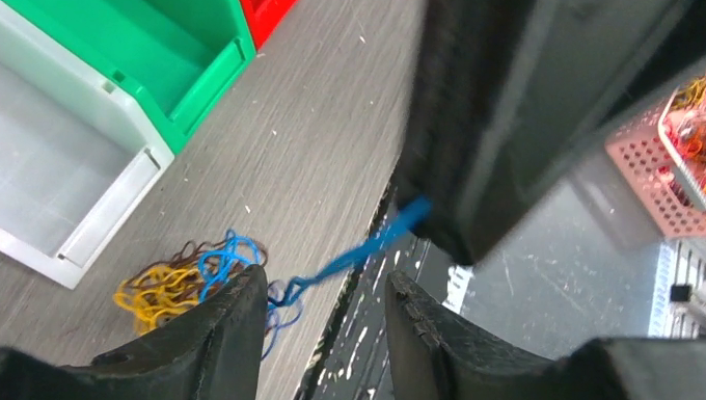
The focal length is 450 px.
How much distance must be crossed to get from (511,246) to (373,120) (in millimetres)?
228

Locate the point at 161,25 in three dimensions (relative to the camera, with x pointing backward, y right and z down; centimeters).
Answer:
(-38.6, -16.6, -15.1)

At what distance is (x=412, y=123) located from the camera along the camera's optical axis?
63mm

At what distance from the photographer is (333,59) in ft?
1.552

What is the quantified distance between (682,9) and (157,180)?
32.5cm

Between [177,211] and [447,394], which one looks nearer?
[447,394]

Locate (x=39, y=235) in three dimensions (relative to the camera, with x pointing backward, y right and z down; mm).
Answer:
(-308, -225, 25)

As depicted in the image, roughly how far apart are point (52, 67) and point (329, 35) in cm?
27.4

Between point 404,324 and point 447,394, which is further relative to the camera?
point 404,324

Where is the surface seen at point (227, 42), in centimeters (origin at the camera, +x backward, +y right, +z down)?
(-38.2, -10.7, -13.4)

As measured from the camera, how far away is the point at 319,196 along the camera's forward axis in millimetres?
432

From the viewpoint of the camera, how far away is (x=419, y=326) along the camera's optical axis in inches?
3.58

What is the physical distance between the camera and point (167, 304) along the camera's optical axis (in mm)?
334

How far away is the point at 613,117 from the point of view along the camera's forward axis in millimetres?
72

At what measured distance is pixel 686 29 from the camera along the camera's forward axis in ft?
0.247

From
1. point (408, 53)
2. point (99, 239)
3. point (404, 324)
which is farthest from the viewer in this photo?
point (408, 53)

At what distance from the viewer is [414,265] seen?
1.543 feet

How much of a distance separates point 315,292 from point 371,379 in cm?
10.0

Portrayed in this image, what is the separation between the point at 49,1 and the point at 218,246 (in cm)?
23.3

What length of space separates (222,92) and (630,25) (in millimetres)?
344

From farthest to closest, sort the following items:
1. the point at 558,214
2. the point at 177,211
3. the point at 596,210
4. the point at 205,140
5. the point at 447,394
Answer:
the point at 596,210 > the point at 558,214 > the point at 205,140 > the point at 177,211 > the point at 447,394

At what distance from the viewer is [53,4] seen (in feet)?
1.133
